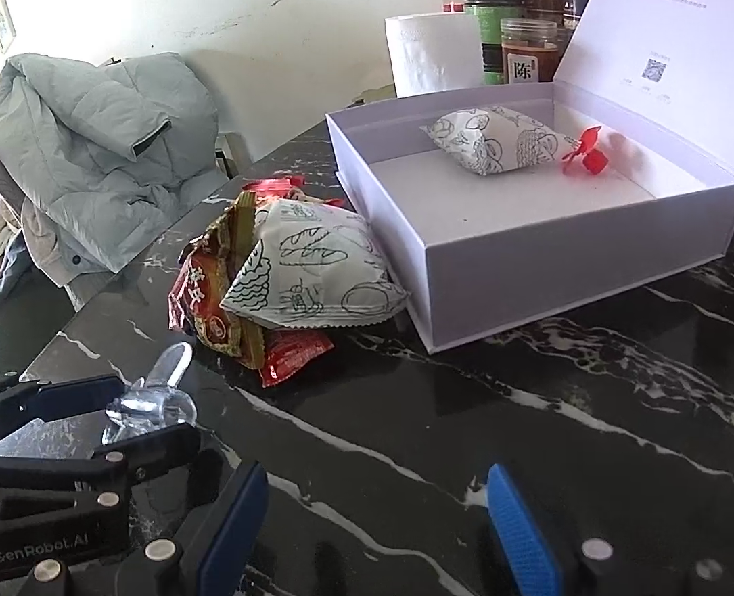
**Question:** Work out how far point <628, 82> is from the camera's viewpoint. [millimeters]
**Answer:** 255 millimeters

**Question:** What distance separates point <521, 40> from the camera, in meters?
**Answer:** 0.337 meters

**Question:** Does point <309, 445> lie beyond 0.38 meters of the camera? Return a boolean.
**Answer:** false

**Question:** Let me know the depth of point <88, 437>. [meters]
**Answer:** 0.190 meters

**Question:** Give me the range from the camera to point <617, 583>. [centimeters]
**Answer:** 5.4 centimeters

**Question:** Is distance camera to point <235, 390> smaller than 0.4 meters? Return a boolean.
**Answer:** true

